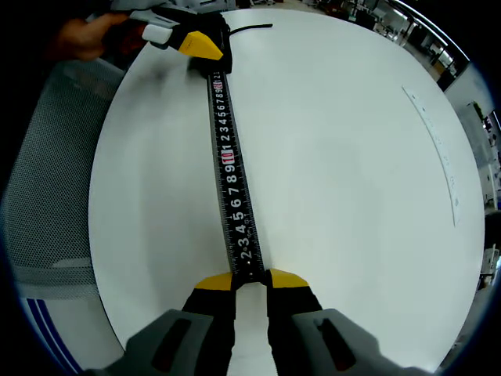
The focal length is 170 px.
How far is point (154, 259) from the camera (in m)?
0.126
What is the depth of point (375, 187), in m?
0.135
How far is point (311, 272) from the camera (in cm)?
12.1
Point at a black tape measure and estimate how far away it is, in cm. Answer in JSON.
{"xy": [237, 217], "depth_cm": 11.6}
